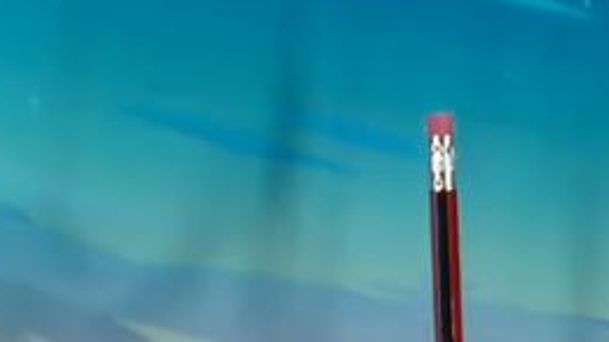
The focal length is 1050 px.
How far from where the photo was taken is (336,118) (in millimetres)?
319

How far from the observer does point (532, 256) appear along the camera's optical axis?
1.042 feet

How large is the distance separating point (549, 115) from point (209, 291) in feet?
0.38

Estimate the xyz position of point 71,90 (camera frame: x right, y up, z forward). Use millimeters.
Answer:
(-67, 24, 323)

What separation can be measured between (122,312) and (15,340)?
3.2 cm

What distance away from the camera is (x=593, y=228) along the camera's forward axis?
0.32 m

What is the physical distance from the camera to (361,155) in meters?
0.32

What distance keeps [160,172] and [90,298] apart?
4.2 centimetres

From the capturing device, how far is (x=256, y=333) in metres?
0.32

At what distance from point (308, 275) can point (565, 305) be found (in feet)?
0.26

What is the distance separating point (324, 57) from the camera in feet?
1.04

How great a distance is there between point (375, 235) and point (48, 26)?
11.3cm

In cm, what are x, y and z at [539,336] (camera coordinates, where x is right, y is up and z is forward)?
(7.2, -5.1, 31.9)

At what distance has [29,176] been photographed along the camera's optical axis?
32.5 centimetres

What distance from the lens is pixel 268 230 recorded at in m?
0.32

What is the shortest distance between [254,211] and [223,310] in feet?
0.10

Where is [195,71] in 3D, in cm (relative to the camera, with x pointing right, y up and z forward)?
(-3.2, 2.9, 32.1)

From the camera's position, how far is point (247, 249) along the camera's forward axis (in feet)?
1.06
